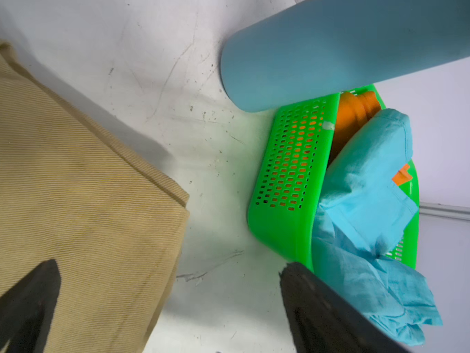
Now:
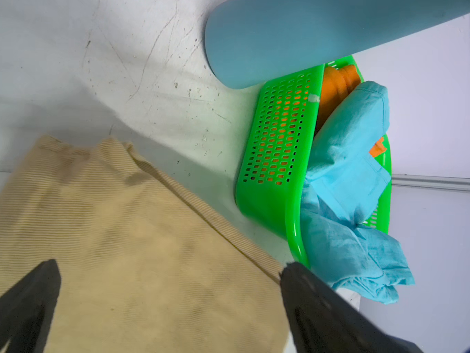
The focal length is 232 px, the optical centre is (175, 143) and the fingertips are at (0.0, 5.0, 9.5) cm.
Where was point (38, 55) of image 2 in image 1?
[67, 82]
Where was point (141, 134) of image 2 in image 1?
[155, 154]
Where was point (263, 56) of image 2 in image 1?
[276, 83]
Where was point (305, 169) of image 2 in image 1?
[318, 197]
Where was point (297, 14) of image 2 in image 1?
[309, 46]
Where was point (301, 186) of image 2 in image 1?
[314, 214]
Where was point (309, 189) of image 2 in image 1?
[324, 218]
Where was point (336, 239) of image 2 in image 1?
[351, 273]
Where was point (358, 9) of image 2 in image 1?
[369, 45]
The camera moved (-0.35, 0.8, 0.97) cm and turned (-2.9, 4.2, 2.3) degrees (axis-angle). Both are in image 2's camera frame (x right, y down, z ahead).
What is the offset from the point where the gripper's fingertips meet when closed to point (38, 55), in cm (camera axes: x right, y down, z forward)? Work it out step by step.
In image 1: (67, 82)
Lens distortion: small, but non-square pixels can throw off triangulation
Depth: about 17.0 cm
Right of the camera: about -10.0 cm
Down from the camera: about -6.0 cm
From the fingertips = (right, down, depth) - fingertips = (-10.0, -6.0, 17.0) - (0.0, 5.0, 9.5) = (-10.0, -11.0, 7.5) cm
Between the fingers? no
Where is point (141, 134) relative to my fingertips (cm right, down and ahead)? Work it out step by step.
In image 1: (155, 154)
Lens distortion: small
With the camera's turn undone = (155, 154) rotated by (2.9, -4.2, -2.3) degrees = (138, 143)
Parallax in y = 143 - 134 = 9 px, too small to triangulate
Depth: about 21.8 cm
Right of the camera = (x - centre x) * depth / focal length = (141 - 175) * 21.8 / 232 = -3.2 cm
Down from the camera = (y - centre y) * depth / focal length = (134 - 143) * 21.8 / 232 = -0.8 cm
From the fingertips = (right, down, depth) - fingertips = (-3.2, -0.8, 21.8) - (0.0, 5.0, 9.5) = (-3.2, -5.8, 12.3) cm
Between the fingers? no
